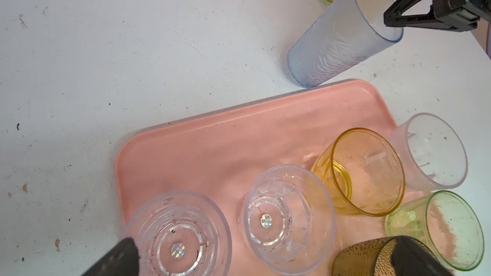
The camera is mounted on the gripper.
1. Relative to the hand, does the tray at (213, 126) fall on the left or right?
Left.
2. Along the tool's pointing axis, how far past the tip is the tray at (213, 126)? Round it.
Roughly 22 centimetres.
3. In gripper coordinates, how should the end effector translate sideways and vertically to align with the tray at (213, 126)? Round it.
Left 6 centimetres / down 9 centimetres.
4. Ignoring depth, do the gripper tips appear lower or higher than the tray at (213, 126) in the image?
Lower.
